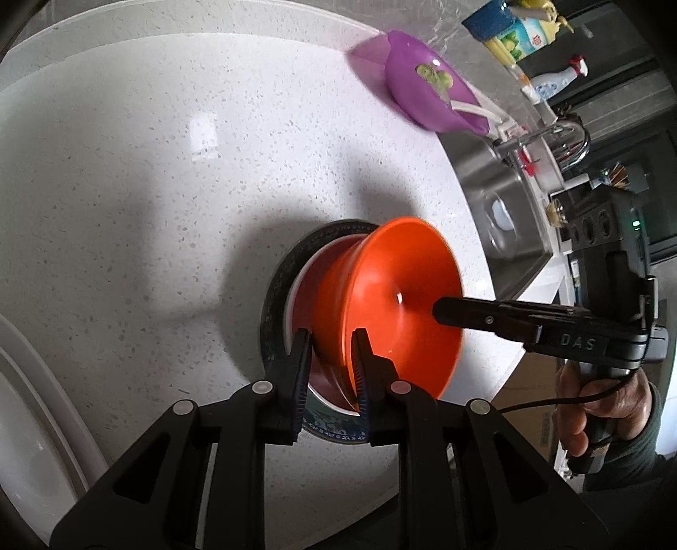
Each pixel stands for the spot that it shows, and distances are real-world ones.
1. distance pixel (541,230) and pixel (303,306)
1276 mm
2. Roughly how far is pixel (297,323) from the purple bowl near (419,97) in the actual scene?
378 mm
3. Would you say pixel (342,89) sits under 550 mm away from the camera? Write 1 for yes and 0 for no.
1
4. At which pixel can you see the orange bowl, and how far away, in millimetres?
(393,287), 197 mm
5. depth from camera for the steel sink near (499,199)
1026 mm
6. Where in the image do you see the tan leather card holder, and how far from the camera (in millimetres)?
not in view
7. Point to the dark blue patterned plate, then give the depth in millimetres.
(275,287), 147 mm
